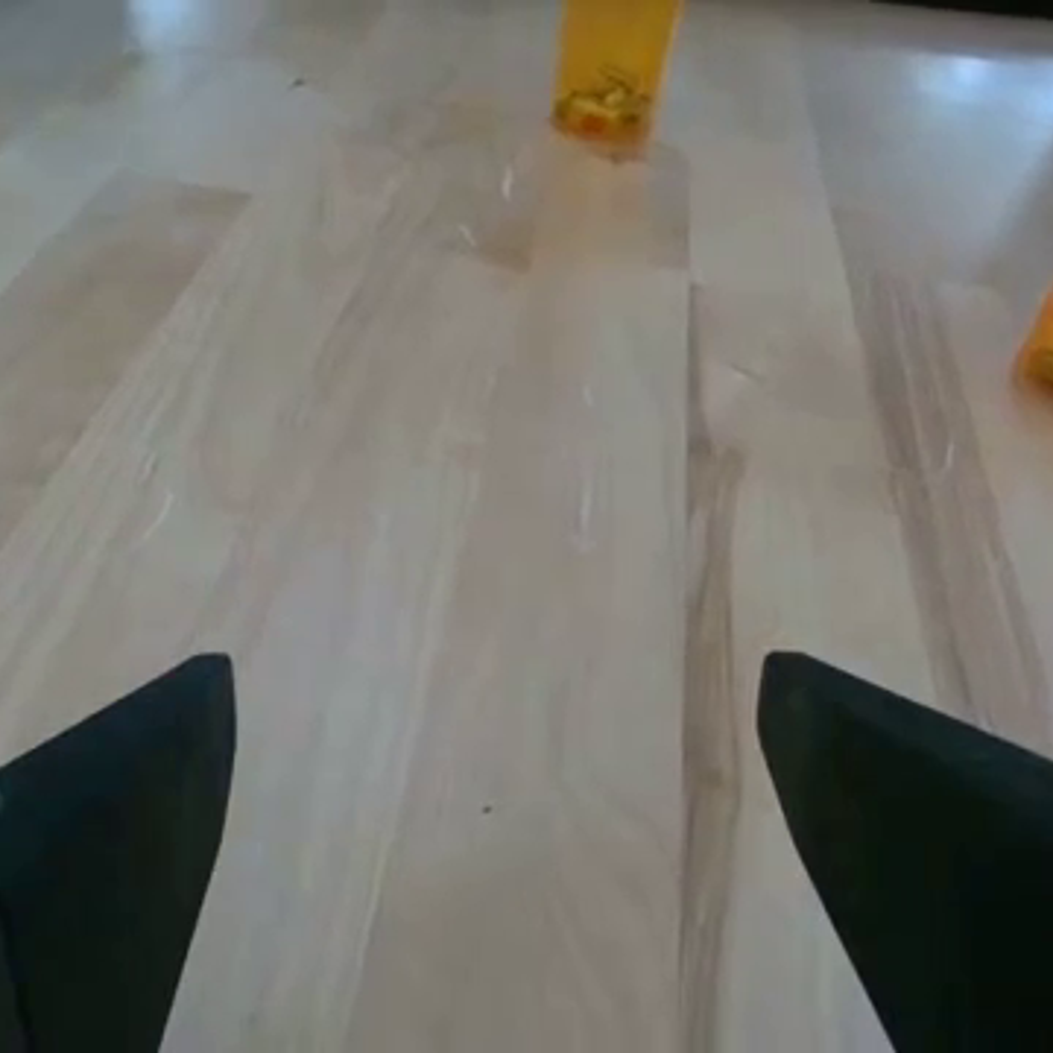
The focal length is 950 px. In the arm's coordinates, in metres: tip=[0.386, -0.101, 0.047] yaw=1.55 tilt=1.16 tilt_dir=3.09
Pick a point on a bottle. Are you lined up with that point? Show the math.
Bottle: pixel (595, 48)
Spot straight below the gripper: (458, 907)
Gap right in the picture ≈ 0.052 m
Gap up in the picture ≈ 0.289 m
Picture right, in the arm's axes = (cos(yaw), sin(yaw)) = (cos(1.55), sin(1.55)) = (0.021, 1.000)
Picture up, in the arm's axes = (-sin(yaw), cos(yaw)) = (-1.000, 0.021)
Move = gap right * picture right + gap up * picture up = 0.052 * (0.021, 1.000) + 0.289 * (-1.000, 0.021) = (-0.288, 0.058) m
Goal = tip + move = (0.386, -0.101) + (-0.288, 0.058) = (0.098, -0.043) m
Length of the move = sqrt((-0.288)^2 + 0.058^2) = 0.294 m
Lined up (within 0.02 m)? 0.294 >= 0.02, so no
